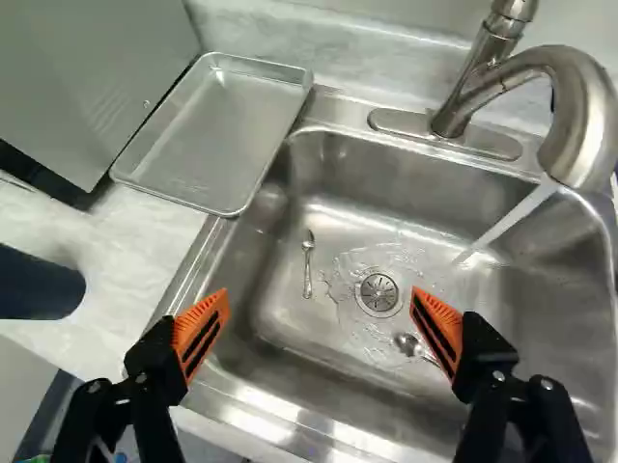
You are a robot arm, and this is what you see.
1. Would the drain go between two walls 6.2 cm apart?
nope
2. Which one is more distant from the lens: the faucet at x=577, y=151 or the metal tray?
the metal tray
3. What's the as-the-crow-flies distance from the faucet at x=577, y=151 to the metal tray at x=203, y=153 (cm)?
45.3 cm
